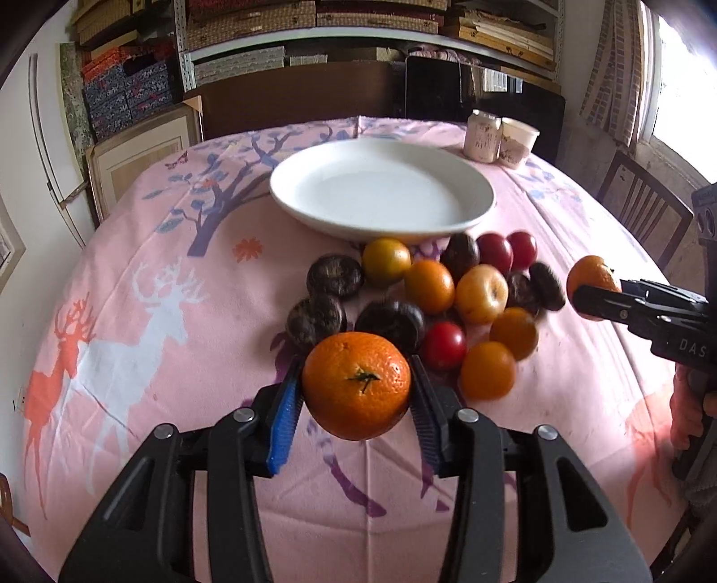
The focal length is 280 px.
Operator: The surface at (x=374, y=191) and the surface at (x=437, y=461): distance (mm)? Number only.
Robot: 297
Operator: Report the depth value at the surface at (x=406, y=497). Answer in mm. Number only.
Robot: 118
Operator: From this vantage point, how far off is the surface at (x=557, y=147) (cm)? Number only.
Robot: 108.0
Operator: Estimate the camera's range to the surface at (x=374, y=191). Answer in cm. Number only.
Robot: 31.0
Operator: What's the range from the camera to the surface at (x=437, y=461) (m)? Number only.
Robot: 0.065
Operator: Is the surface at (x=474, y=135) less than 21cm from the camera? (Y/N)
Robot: N
